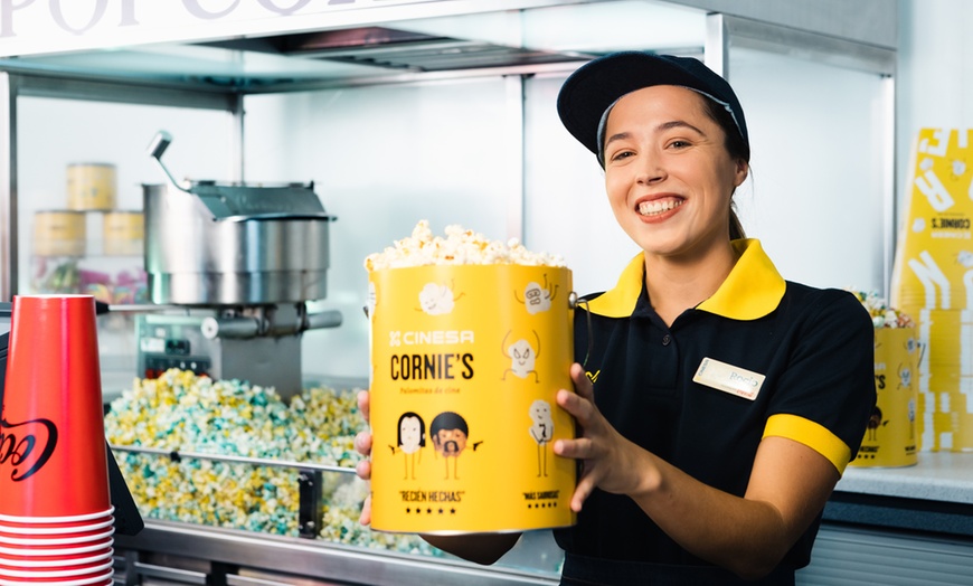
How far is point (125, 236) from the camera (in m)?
3.115
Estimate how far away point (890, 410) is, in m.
2.057
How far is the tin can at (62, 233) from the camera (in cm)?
298.6
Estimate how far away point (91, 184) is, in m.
3.098
